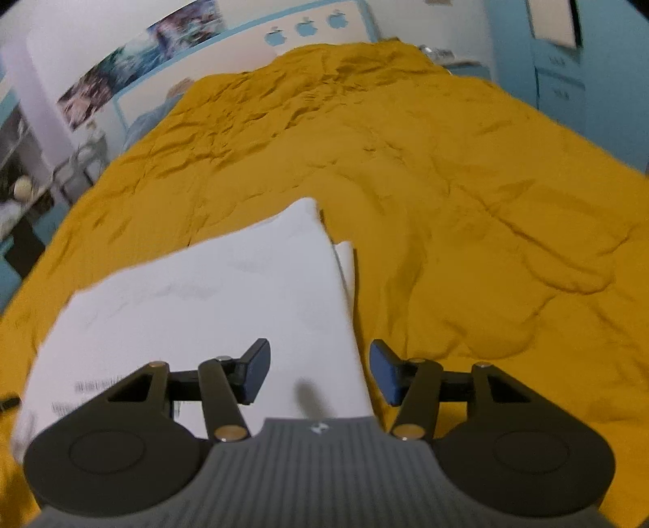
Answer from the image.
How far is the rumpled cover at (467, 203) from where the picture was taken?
281 mm
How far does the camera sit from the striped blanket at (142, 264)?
not in view
